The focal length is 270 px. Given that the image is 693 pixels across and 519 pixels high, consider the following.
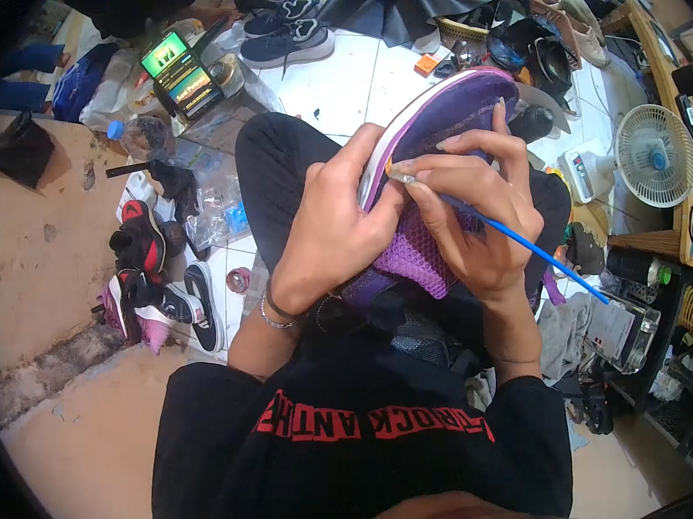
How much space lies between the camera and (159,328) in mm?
526

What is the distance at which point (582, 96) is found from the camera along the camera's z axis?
40.7cm

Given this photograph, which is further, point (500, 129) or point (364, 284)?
point (364, 284)

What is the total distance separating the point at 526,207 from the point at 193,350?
867 millimetres

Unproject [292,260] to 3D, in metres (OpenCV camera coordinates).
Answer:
(-0.040, 0.001, 0.194)

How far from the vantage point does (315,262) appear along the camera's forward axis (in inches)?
7.24

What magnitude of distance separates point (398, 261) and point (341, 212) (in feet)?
0.20

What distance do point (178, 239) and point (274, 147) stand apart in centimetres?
45.2

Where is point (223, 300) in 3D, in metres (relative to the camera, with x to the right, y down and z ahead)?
(-0.329, 0.110, 0.652)

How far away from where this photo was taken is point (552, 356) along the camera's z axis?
0.50 metres

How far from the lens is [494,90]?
13.6 cm

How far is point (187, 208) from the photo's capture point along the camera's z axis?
1.907 feet

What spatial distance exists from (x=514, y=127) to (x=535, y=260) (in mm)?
279

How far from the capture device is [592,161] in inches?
15.79

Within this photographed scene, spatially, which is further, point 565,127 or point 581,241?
point 581,241

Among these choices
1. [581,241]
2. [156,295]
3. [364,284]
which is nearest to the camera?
[364,284]

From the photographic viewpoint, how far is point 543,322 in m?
0.52

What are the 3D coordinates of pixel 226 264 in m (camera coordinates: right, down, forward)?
(-0.311, 0.014, 0.641)

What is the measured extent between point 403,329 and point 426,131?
0.26 m

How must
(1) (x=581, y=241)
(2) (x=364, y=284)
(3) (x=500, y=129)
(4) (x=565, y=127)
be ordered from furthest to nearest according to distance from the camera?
(1) (x=581, y=241), (4) (x=565, y=127), (2) (x=364, y=284), (3) (x=500, y=129)

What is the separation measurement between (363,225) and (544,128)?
45.7cm

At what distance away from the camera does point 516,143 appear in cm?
12.3
